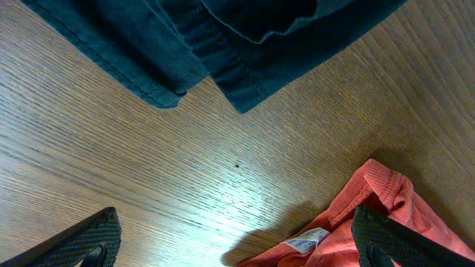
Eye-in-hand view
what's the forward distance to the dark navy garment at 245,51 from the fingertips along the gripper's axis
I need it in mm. Roughly 18 millimetres.
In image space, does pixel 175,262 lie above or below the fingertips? Below.
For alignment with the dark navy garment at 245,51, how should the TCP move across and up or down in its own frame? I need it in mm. Right by 3 millimetres / up by 61 millimetres.
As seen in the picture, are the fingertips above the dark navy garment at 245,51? No.
